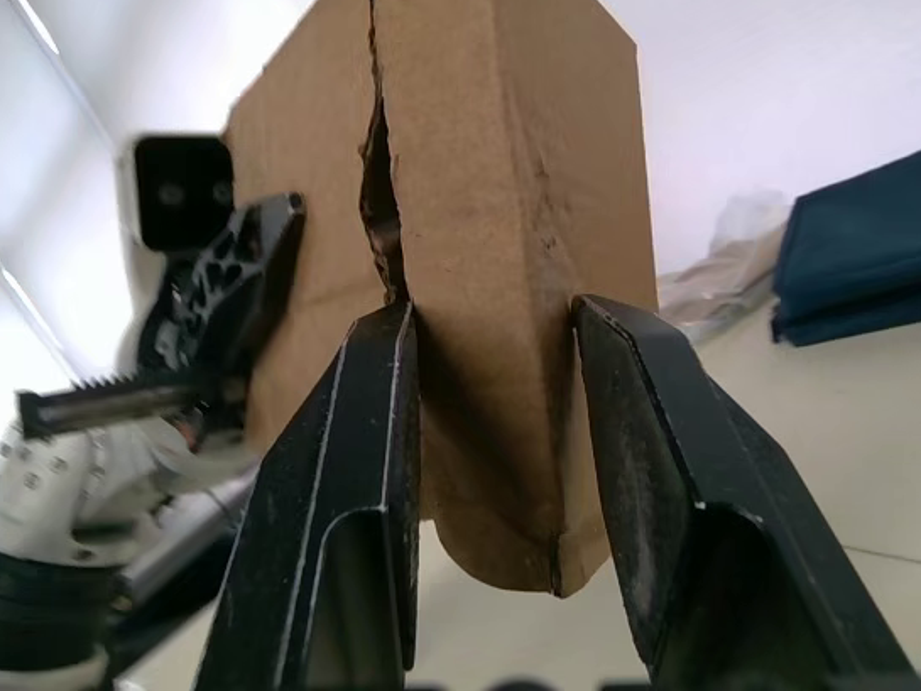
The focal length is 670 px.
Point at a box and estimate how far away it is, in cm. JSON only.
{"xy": [446, 108], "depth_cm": 9.6}
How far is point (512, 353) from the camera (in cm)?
9.2
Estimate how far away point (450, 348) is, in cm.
9.8
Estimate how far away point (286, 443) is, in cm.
6.7
